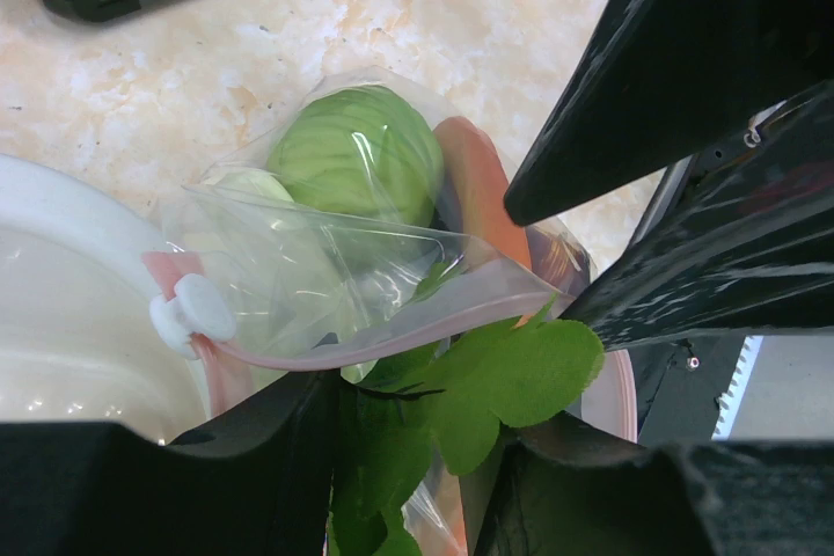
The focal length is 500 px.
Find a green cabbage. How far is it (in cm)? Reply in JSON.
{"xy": [357, 159], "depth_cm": 22.4}
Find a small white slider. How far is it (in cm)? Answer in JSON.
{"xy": [196, 313], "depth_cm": 9.6}
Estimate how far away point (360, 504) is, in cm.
9.8
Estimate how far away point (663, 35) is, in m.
0.100
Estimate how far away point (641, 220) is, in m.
0.393
